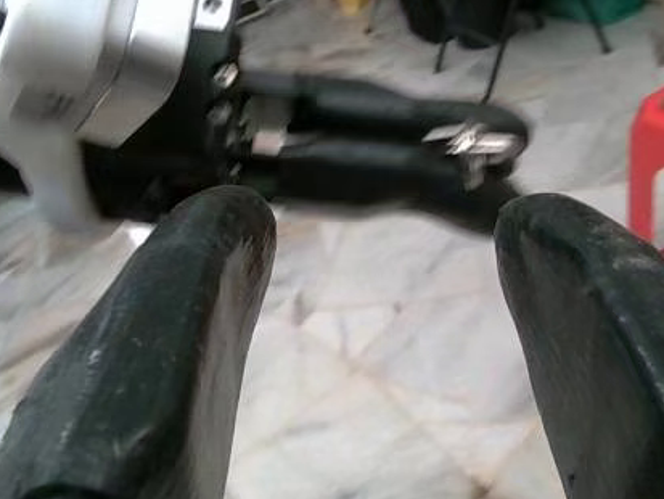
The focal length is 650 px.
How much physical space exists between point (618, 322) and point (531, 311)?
24 millimetres

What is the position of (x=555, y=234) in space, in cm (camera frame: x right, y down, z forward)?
(2.8, -0.2, 8.0)

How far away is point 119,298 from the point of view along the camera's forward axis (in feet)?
0.21

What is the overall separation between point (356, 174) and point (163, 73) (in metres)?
0.06

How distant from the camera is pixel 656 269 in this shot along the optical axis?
6.9cm

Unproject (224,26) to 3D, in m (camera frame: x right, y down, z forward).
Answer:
(-0.023, -0.047, 0.132)

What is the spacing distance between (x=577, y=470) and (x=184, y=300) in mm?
48

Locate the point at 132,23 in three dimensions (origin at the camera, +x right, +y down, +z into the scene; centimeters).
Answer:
(-3.6, -4.1, 11.6)

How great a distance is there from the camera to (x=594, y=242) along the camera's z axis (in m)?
0.07

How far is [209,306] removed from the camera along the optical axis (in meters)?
0.07

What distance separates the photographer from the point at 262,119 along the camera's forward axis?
0.530 ft

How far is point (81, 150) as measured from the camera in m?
0.14

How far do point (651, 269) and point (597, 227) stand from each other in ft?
0.03

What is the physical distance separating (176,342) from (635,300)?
45mm

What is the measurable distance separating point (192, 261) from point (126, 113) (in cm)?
7.1

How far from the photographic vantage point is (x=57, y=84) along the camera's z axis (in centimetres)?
11.8

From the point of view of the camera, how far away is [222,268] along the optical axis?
72 millimetres

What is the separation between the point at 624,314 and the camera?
63mm
